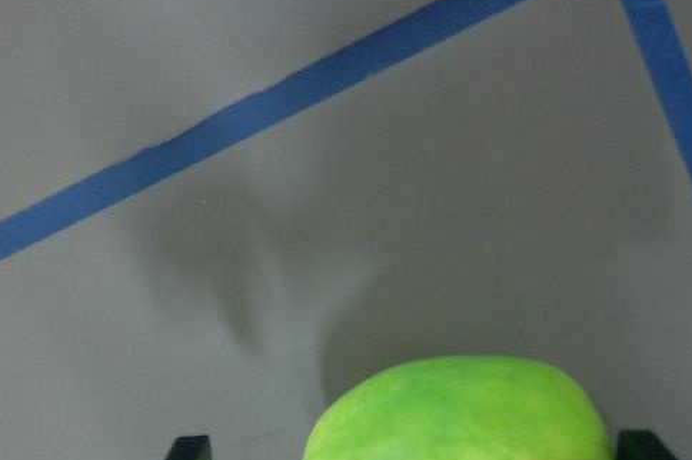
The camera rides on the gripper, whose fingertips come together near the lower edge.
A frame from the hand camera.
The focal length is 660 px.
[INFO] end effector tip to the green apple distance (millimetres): 28
